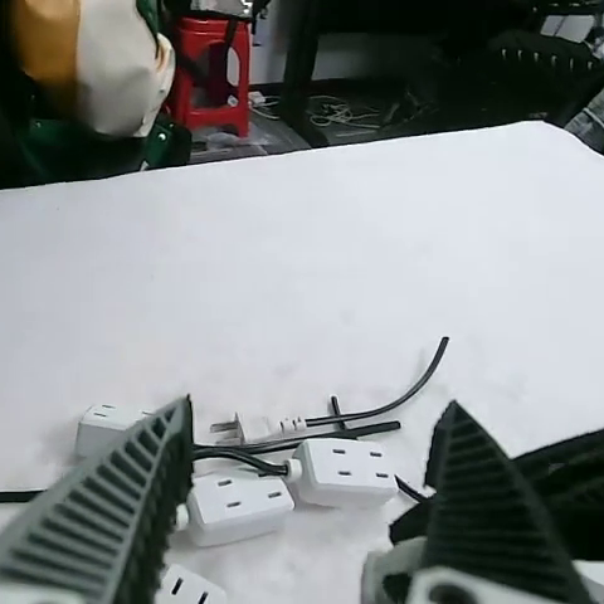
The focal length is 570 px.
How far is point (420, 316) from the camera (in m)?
0.406
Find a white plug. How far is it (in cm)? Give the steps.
Pixel: (345, 472)
Edge pixels: (344, 439), (344, 506)
Apparent span = 506 - 439 = 67 px
Actual span: about 3.3 cm
Distance = focal length * actual span / apparent span = 570 * 3.3 / 67 = 28.1 cm
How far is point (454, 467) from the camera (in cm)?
10.0
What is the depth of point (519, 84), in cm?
157.0
